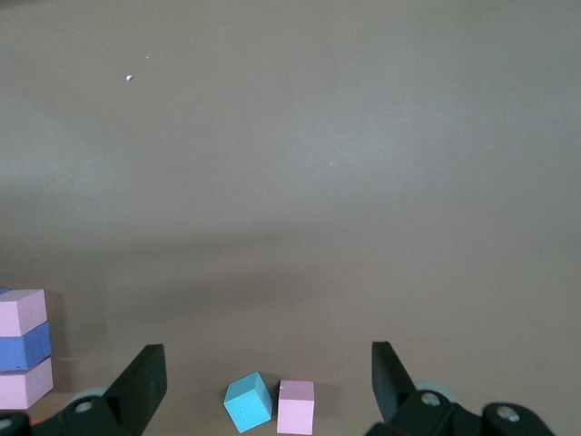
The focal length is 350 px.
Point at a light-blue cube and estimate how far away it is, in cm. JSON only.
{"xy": [249, 400], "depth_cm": 58.1}
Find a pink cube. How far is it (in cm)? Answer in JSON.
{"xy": [23, 388], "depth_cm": 57.8}
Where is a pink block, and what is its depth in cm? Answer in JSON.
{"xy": [23, 308], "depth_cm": 57.6}
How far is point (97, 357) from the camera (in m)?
0.643
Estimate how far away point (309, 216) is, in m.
0.604
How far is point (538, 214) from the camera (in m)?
0.593
